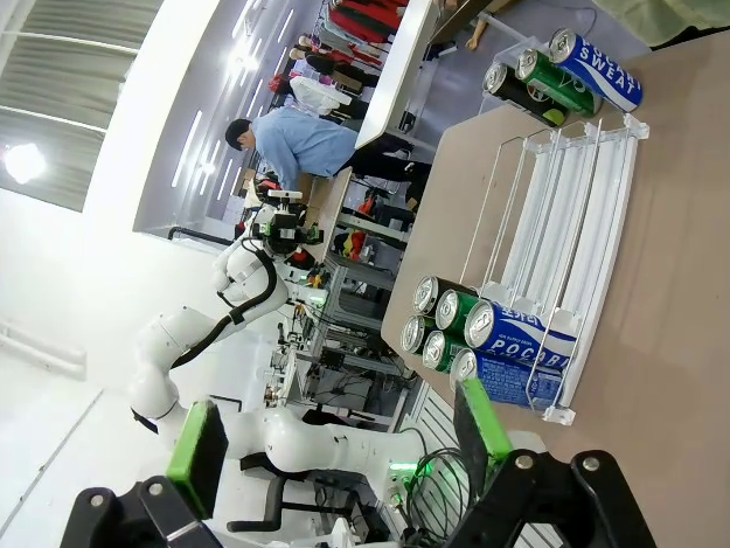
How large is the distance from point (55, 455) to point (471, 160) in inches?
145.63

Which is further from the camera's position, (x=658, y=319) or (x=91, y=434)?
(x=91, y=434)

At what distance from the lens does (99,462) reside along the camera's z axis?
9.333ft

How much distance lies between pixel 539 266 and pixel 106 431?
13.088ft

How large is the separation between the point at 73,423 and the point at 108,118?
303.4 cm

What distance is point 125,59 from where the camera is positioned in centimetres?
357.9

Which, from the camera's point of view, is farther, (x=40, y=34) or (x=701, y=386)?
(x=40, y=34)

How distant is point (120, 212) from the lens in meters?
3.76

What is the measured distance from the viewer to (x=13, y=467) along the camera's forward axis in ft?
7.34

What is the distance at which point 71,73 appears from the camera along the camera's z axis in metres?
3.44

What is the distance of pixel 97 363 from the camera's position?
381.8cm

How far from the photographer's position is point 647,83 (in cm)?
54.1

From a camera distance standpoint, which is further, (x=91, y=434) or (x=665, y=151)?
(x=91, y=434)

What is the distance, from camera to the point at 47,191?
357.3 cm

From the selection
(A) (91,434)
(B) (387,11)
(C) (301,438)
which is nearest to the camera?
(C) (301,438)

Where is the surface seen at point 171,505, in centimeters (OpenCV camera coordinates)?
(-4.8, 5.7, 8.6)

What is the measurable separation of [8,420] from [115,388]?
51.78 inches

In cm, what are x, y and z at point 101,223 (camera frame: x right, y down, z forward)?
(-266.4, -52.3, 372.3)

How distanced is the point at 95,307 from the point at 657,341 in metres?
4.59

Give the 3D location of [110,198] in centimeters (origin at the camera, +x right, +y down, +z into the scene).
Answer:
(-255.4, -77.8, 371.5)

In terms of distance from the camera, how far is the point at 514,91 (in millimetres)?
687

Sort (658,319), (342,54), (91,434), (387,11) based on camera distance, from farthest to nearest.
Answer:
(342,54) > (387,11) > (91,434) > (658,319)

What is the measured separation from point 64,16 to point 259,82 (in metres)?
2.69
